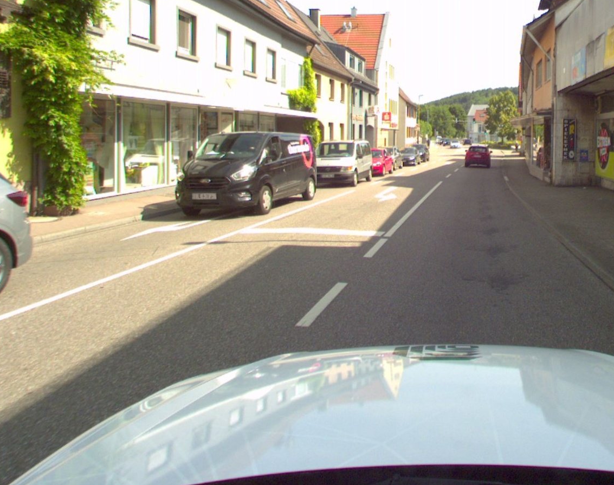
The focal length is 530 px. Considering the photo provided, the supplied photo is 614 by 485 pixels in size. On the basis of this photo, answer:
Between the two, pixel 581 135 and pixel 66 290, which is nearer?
pixel 66 290

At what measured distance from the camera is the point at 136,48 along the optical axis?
14.6m

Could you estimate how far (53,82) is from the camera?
1126cm

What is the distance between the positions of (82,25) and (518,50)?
20.0 m

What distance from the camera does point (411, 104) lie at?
2447 inches

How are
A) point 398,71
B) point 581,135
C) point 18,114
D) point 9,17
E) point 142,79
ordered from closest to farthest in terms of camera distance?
point 9,17, point 18,114, point 142,79, point 581,135, point 398,71

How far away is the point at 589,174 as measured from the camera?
59.5 ft

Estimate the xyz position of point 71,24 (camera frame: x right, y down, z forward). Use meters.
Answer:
(-4.76, -4.54, 11.75)

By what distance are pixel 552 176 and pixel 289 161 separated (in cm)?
1152

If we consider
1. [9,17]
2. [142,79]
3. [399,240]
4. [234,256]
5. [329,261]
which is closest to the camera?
[329,261]

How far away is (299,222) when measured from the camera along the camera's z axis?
10785 millimetres

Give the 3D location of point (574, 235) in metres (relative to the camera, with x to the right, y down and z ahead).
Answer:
(4.51, -0.04, 8.26)

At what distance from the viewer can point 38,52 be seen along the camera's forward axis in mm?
11092

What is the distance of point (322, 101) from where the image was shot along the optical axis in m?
28.0

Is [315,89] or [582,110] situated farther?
[315,89]

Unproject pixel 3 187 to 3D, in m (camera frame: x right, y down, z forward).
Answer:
(-3.09, -0.65, 6.45)

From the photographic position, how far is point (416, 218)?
11439 mm

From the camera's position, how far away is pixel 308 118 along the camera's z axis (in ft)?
93.3

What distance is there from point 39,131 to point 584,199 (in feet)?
42.4

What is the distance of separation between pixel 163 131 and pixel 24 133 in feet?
17.0

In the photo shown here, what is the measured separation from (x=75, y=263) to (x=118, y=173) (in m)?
7.05

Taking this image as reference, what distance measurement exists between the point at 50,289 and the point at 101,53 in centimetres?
711

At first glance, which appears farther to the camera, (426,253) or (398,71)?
(398,71)
